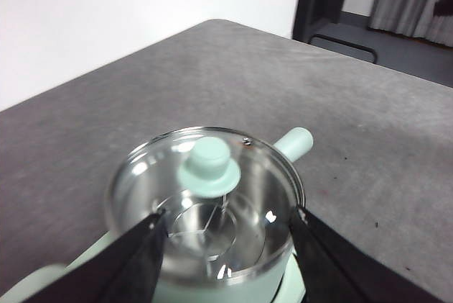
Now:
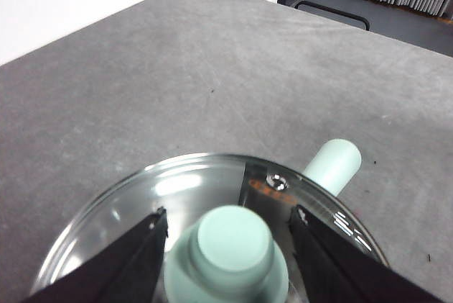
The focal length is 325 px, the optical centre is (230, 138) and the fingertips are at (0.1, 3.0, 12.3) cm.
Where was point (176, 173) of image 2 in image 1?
[189, 138]
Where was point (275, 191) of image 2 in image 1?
[244, 145]
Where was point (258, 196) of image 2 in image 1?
[236, 150]
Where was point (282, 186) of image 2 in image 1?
[248, 143]
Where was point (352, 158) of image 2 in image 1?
[306, 140]
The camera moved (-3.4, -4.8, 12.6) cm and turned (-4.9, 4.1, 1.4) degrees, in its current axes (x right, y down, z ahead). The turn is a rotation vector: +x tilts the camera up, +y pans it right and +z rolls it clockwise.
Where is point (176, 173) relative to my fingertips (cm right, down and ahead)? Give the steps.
Match in image 1: (189, 138)
Lens distortion: small
With the camera's turn undone = (189, 138) rotated by (4.9, -4.1, -1.4) degrees = (165, 111)
Parallax in y = 111 - 173 = -62 px
Pixels from centre = 111 - 138 = -27 px
Depth = (focal length · move down - pixels from centre · move ahead) / parallax = (325 · (-4.8) - (-27) · 12.6) / (-62) = (-1560 - (-340.2)) / (-62) = -1219.8 / (-62) = 19.7 cm
Right of the camera = (x - centre x) · depth / focal length = (176 - 230) · 19.7 / 325 = -3.3 cm
Down from the camera = (y - centre y) · depth / focal length = (173 - 138) · 19.7 / 325 = 2.1 cm
Offset = (right, down, depth) - fingertips = (-3.3, 2.1, 19.7) - (0.1, 3.0, 12.3) = (-3.4, -0.9, 7.4) cm
Is that point where the fingertips would close? no
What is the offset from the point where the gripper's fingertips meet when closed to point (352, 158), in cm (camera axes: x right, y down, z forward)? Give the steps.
Match in image 1: (306, 140)
Lens distortion: small
With the camera's turn undone = (306, 140) rotated by (4.9, -4.1, -1.4) degrees = (282, 111)
Parallax in x = 282 - 352 = -70 px
Pixels from centre = 282 - 230 = 52 px
Depth = (focal length · move right - pixels from centre · move ahead) / parallax = (325 · (-3.4) - 52 · 12.6) / (-70) = (-1105 - 655.2) / (-70) = -1760.2 / (-70) = 25.1 cm
Right of the camera = (x - centre x) · depth / focal length = (352 - 230) · 25.1 / 325 = 9.4 cm
Down from the camera = (y - centre y) · depth / focal length = (158 - 138) · 25.1 / 325 = 1.5 cm
Offset = (right, down, depth) - fingertips = (9.4, 1.5, 25.1) - (0.1, 3.0, 12.3) = (9.3, -1.5, 12.8) cm
Is that point where the fingertips would close? no
